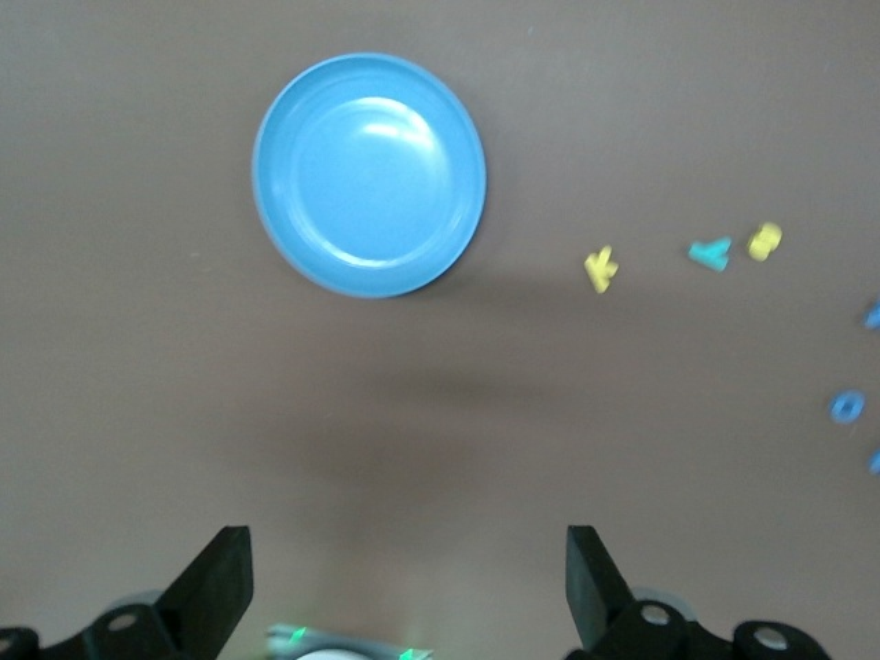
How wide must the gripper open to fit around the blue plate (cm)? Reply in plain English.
The span of the blue plate from edge to edge is 19.9 centimeters.
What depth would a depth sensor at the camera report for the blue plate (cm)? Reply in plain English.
The blue plate lies at roughly 46.3 centimeters from the camera.
